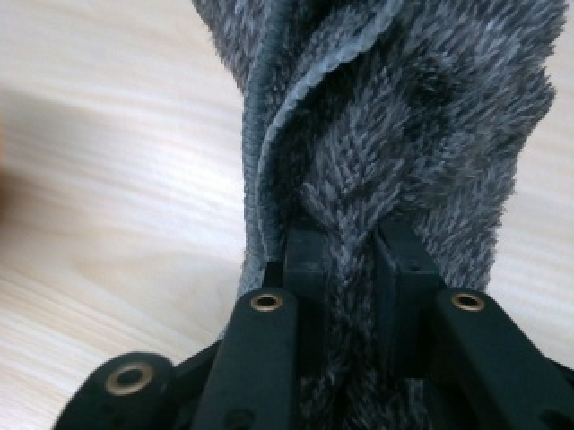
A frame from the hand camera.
The grey fleece cloth @ [408, 135] is less than 4.9 cm from camera, true? Reply YES or NO.
Answer: NO
The spot at [373, 31] is less than 20 cm from camera, true? Reply YES or NO.
Answer: YES
The spot at [137, 280] is less than 30 cm from camera, true? Reply YES or NO.
Answer: YES
The spot at [133, 27] is less than 20 cm from camera, true? Reply YES or NO.
Answer: NO
The spot at [133, 185] is less than 30 cm from camera, true? Reply YES or NO.
Answer: YES
The spot at [76, 79] is less than 10 cm from camera, true? Reply YES or NO.
Answer: NO
